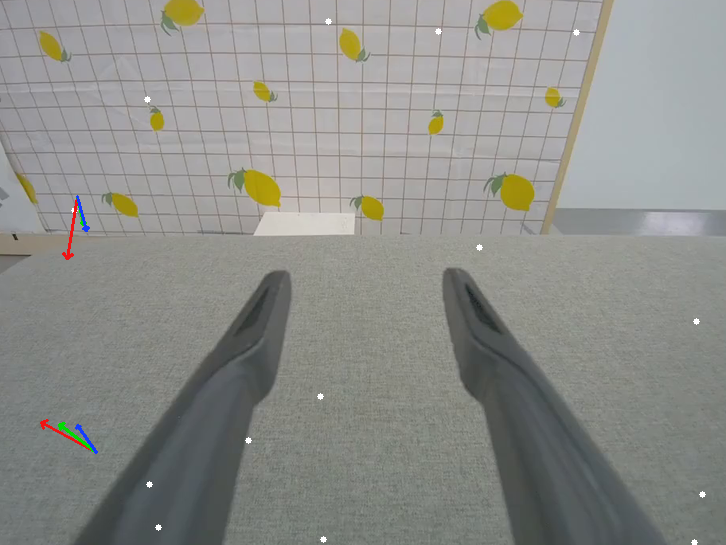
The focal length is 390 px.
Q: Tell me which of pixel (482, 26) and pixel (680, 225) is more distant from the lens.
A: pixel (680, 225)
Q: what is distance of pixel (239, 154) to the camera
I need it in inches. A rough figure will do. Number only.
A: 32
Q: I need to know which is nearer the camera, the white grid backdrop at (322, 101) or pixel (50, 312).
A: pixel (50, 312)
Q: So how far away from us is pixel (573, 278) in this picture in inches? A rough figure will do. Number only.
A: 13
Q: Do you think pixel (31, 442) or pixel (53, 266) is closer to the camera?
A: pixel (31, 442)
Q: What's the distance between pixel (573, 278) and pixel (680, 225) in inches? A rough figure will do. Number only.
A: 43
